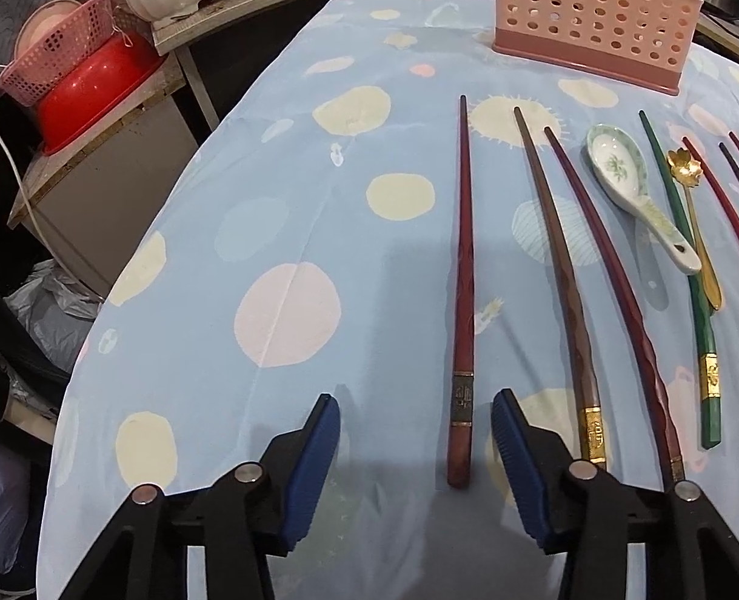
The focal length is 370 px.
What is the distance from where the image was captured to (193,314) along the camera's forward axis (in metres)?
0.160

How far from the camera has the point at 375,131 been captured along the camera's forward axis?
0.213m

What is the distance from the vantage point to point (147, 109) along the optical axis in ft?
1.396

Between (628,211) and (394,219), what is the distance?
119mm

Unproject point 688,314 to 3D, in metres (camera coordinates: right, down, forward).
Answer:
(0.144, 0.007, 0.123)

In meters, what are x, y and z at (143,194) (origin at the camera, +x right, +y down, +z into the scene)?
(-0.373, -0.169, 0.512)

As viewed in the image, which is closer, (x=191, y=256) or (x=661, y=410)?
(x=661, y=410)

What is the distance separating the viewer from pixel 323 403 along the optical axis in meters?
0.113

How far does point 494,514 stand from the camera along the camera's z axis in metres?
0.101

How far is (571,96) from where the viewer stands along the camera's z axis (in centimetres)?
21.9

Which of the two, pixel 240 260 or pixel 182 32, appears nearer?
pixel 240 260

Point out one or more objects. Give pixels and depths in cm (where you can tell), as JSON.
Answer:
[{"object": "white ceramic spoon", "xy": [635, 191], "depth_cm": 15.7}, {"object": "pink perforated utensil holder", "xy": [592, 10], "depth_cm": 19.5}, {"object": "dark red chopstick", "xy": [462, 297], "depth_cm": 14.6}, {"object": "gold spoon", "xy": [693, 225], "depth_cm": 14.6}, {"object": "red basin", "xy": [92, 91]}]

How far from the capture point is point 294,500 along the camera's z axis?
0.244 ft

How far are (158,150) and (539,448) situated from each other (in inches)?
23.94

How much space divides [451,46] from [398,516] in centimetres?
35.7

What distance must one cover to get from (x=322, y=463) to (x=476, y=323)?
78mm

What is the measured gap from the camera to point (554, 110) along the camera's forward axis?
0.210 metres

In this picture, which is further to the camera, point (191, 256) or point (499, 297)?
point (191, 256)
